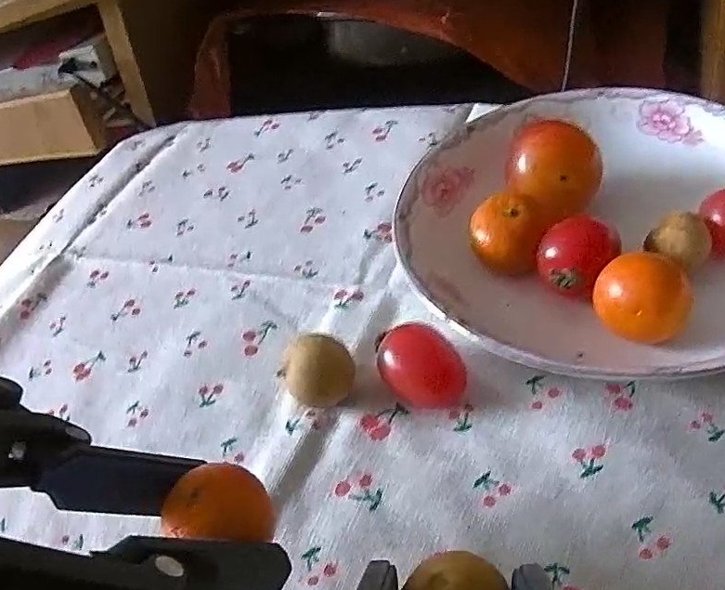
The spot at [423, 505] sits 223 mm from the camera.
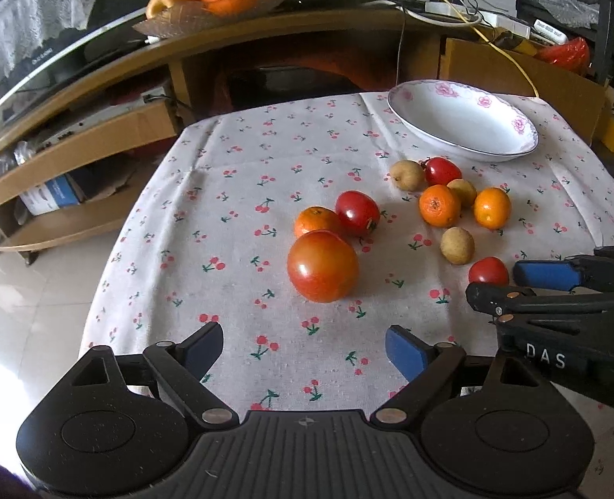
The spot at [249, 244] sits 227 mm from the camera.
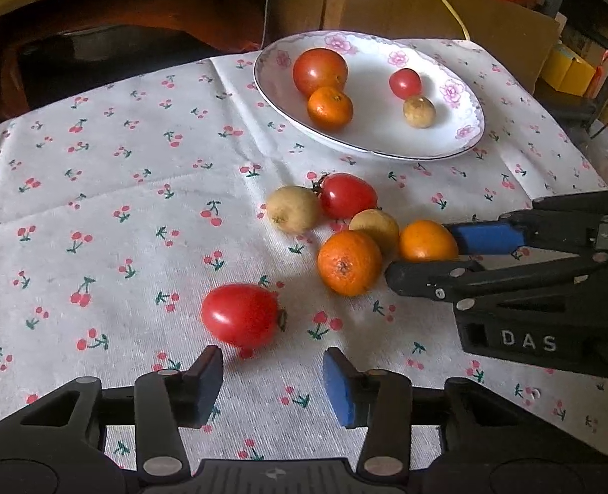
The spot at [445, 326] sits 196 mm from the camera.
